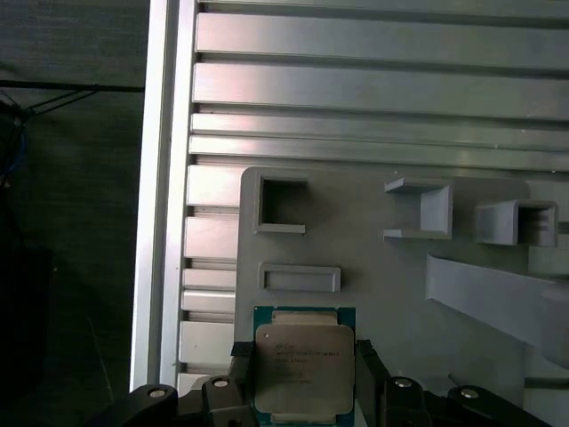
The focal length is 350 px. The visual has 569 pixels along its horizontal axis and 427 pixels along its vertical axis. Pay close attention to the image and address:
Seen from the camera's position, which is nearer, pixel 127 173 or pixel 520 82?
pixel 520 82

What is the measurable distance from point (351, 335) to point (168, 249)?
16.8 centimetres

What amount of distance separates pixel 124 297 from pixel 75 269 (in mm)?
185

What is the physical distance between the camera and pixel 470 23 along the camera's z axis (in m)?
0.274

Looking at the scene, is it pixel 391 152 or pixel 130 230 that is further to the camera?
pixel 130 230

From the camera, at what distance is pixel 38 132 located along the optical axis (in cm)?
113.0

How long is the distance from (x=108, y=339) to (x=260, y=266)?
106.3 centimetres

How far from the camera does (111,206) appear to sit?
3.667ft

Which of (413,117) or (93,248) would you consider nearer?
(413,117)

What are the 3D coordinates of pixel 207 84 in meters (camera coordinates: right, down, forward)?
(-0.058, -0.103, 0.272)

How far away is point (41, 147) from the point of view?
1128 millimetres

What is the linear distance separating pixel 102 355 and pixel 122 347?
0.068 metres

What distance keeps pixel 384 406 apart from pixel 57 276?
1263 millimetres

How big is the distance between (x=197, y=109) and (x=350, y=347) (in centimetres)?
21.0

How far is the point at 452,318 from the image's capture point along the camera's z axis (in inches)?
10.28

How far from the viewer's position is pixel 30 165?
112.6 centimetres

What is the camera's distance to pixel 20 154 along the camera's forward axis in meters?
1.093

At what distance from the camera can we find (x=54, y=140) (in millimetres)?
1129

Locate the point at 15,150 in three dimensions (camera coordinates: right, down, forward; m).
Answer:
(-0.817, -0.203, 1.067)

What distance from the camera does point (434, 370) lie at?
260mm

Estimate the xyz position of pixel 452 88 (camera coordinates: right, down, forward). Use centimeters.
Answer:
(13.2, -10.0, 27.1)
